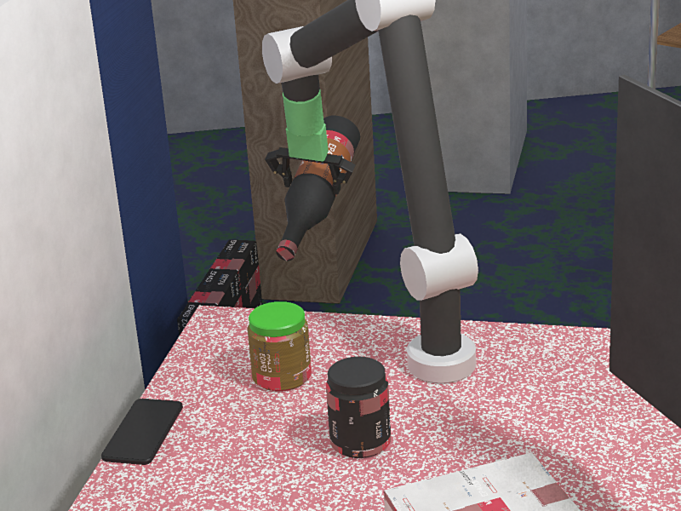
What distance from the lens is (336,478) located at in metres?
1.764

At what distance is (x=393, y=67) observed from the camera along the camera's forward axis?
1.836 meters

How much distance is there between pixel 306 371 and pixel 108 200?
43.0 cm

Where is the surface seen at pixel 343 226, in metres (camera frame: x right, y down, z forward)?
(0.008, -0.076, 3.670)

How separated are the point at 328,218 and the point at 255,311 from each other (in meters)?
1.614

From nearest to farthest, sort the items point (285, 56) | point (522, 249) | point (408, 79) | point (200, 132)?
1. point (408, 79)
2. point (285, 56)
3. point (522, 249)
4. point (200, 132)

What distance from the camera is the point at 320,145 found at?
217.8 centimetres

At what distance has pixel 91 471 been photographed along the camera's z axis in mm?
2109

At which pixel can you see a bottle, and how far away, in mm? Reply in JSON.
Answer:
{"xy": [315, 186], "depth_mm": 2230}

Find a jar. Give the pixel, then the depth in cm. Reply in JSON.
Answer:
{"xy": [279, 346], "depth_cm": 191.9}

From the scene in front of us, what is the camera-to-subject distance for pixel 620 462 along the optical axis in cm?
175.8

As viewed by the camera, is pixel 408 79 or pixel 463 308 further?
pixel 463 308

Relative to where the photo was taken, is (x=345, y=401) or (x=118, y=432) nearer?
(x=345, y=401)

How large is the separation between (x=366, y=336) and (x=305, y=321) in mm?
164

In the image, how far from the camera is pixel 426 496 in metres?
1.632

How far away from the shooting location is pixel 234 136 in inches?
189.30

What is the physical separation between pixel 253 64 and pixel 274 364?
1611mm

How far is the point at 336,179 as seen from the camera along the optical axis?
2227mm

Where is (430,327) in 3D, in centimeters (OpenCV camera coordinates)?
(12.6, 10.1, 193.6)
